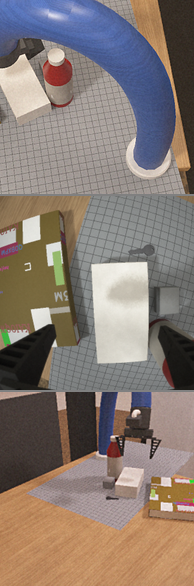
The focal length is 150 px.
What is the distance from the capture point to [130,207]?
222 mm

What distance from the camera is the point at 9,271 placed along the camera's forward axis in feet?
0.726

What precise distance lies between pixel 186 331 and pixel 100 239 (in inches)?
8.80

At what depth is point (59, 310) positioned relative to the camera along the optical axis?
0.717 feet

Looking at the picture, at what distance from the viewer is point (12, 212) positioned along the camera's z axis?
241 millimetres

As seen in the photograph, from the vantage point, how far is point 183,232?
0.712 feet

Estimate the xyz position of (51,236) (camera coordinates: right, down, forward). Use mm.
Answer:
(-71, -86, 210)

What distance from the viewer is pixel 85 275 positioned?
23.8 cm

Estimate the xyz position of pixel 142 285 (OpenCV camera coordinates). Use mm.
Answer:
(60, -10, 189)

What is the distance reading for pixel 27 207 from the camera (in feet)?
0.778

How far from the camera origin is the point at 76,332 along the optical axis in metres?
0.230

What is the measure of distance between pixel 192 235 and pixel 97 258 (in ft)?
0.586

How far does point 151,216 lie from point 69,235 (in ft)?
0.473

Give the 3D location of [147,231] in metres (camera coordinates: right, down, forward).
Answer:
(0.083, -0.102, 0.223)

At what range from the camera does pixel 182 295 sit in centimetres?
22.7
